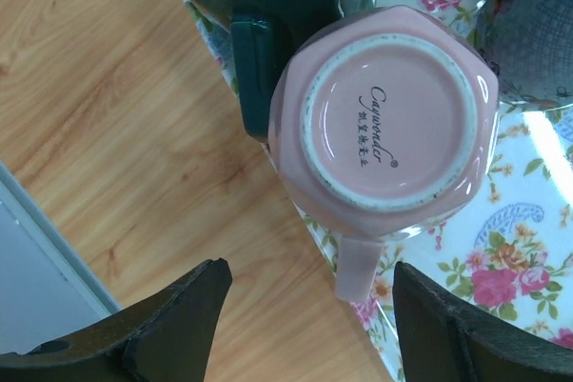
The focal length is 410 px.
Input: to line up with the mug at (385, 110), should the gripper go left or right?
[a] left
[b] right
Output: [b]
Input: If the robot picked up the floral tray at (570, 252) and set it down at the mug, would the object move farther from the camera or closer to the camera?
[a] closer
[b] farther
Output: [a]
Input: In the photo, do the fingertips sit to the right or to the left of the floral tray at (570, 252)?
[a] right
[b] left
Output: [b]
